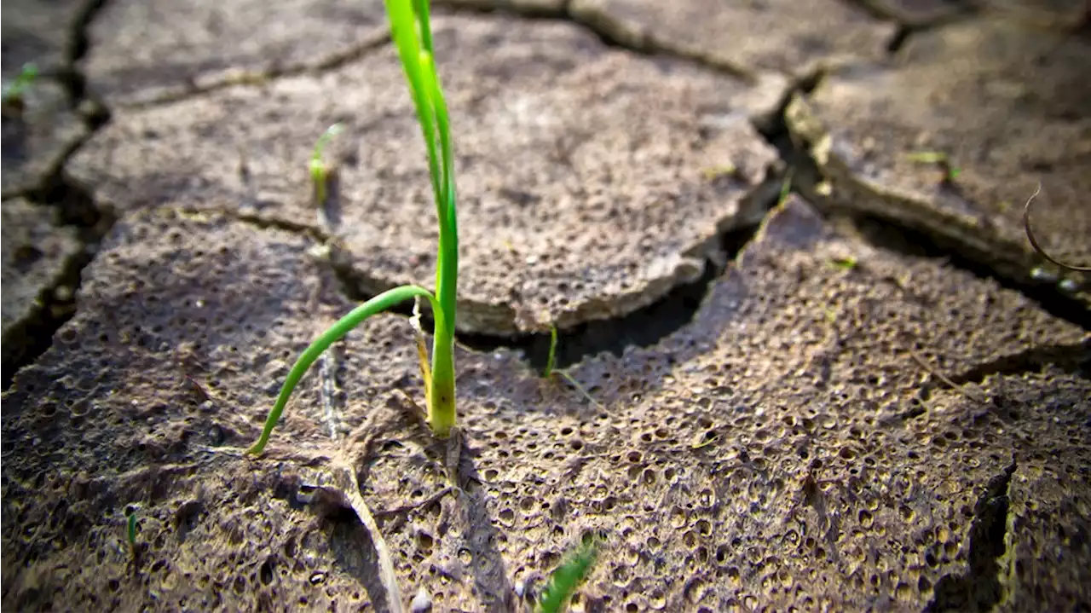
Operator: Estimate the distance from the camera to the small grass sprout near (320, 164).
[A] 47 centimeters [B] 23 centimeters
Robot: B
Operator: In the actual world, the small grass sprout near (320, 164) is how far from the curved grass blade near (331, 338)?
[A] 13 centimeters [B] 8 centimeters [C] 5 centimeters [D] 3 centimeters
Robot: B
